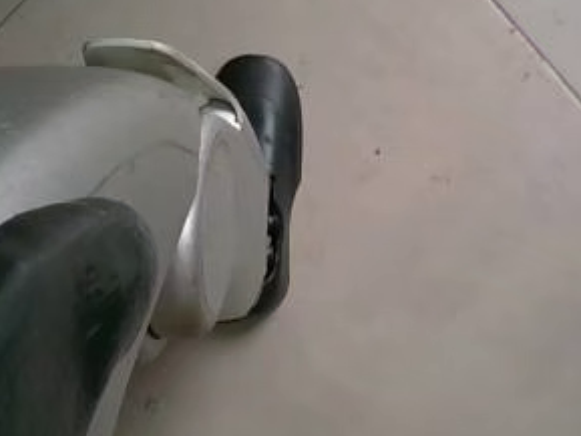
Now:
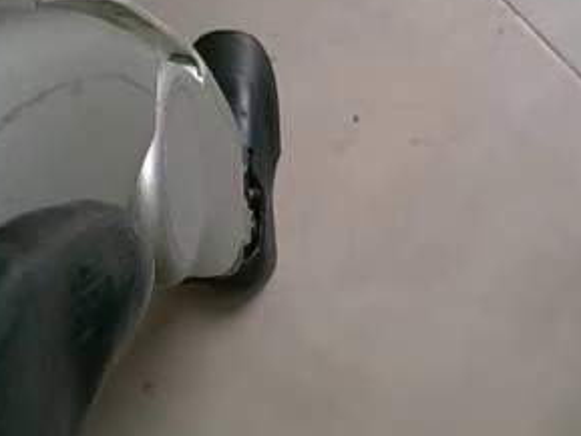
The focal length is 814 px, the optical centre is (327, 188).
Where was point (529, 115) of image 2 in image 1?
[549, 160]
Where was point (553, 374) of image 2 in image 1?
[555, 416]
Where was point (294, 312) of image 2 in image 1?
[303, 339]
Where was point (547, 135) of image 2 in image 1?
[566, 181]
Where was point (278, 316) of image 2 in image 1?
[287, 342]
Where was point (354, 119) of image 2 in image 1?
[377, 152]
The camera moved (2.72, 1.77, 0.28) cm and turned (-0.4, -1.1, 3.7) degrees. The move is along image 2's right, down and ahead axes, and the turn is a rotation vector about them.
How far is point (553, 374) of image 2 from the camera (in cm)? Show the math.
Match in image 1: (555, 416)
Lens distortion: small
Corrected for the turn = (555, 416) rotated by (0.4, 1.1, -3.7) degrees = (586, 395)
Disparity in x = 586 - 553 = 33 px
Pixels from centre = 586 - 327 = 259 px
Depth = (focal length * move right - pixels from centre * move ahead) / disparity = (814 * 2.72 - 259 * 0.28) / 33 = (2214.08 - 72.52) / 33 = 2141.56 / 33 = 64.9 cm
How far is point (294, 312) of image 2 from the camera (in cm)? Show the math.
Match in image 1: (303, 339)
Lens distortion: small
Corrected for the turn = (303, 339) rotated by (0.4, 1.1, -3.7) degrees = (328, 334)
Disparity in x = 328 - 294 = 34 px
Pixels from centre = 328 - 327 = 1 px
Depth = (focal length * move right - pixels from centre * move ahead) / disparity = (814 * 2.72 - 1 * 0.28) / 34 = (2214.08 - 0.28) / 34 = 2213.8 / 34 = 65.1 cm
